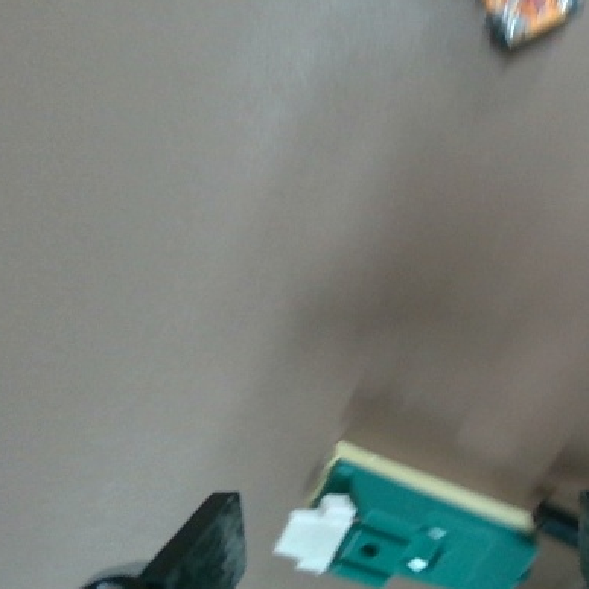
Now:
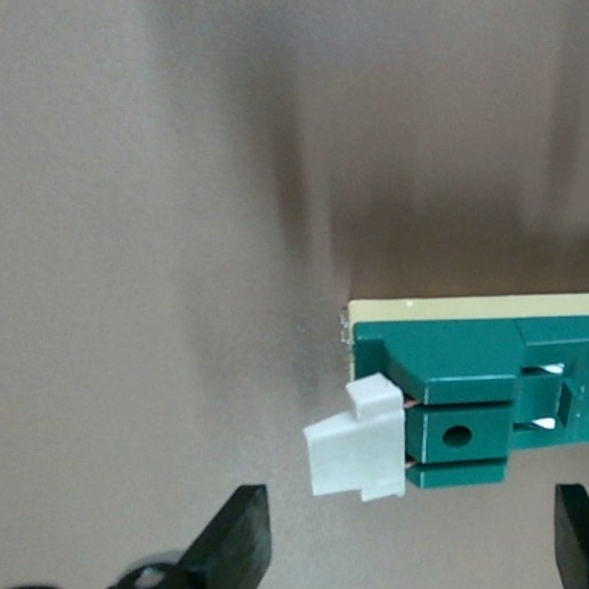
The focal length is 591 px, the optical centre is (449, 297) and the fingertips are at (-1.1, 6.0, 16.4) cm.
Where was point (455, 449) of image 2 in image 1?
[363, 558]
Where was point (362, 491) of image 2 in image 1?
[301, 561]
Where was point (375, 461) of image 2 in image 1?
[318, 546]
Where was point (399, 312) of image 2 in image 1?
[365, 460]
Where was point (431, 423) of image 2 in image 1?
[359, 537]
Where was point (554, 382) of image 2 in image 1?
[435, 541]
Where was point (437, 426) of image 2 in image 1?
[361, 540]
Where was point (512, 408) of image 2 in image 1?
[406, 546]
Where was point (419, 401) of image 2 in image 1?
[359, 520]
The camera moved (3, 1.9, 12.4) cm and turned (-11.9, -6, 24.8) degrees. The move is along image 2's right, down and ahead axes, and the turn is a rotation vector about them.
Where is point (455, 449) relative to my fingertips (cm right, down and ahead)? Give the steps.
Match in image 1: (363, 558)
Lens distortion: small
Without the rotation = (363, 558) rotated by (11.9, 6, -24.8) degrees = (511, 423)
Disparity in x = 511 - 455 = 56 px
Pixels from centre = 511 - 449 = 62 px
Depth = (focal length * move right - pixels from centre * move ahead) / disparity = (591 * 3 - 62 * 12.4) / 56 = (1773 - 768.8) / 56 = 1004.2 / 56 = 17.9 cm
Right of the camera = (x - centre x) * depth / focal length = (455 - 449) * 17.9 / 591 = 0.2 cm
Down from the camera = (y - centre y) * depth / focal length = (449 - 297) * 17.9 / 591 = 4.6 cm
From the fingertips = (right, down, depth) - fingertips = (0.2, 4.6, 17.9) - (-1.1, 6.0, 16.4) = (1.3, -1.4, 1.5) cm
Between the fingers? no
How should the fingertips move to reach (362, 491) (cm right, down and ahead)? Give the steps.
Match in image 1: (301, 561)
Lens distortion: small
Without the rotation = (301, 561) rotated by (11.9, 6, -24.8) degrees = (460, 447)
Disparity in x = 460 - 362 = 98 px
Pixels from centre = 460 - 449 = 11 px
Depth = (focal length * move right - pixels from centre * move ahead) / disparity = (591 * 3 - 11 * 12.4) / 98 = (1773 - 136.4) / 98 = 1636.6 / 98 = 16.7 cm
Right of the camera = (x - centre x) * depth / focal length = (362 - 449) * 16.7 / 591 = -2.5 cm
Down from the camera = (y - centre y) * depth / focal length = (491 - 297) * 16.7 / 591 = 5.5 cm
From the fingertips = (right, down, depth) - fingertips = (-2.5, 5.5, 16.7) - (-1.1, 6.0, 16.4) = (-1.4, -0.5, 0.3) cm
Between the fingers? yes
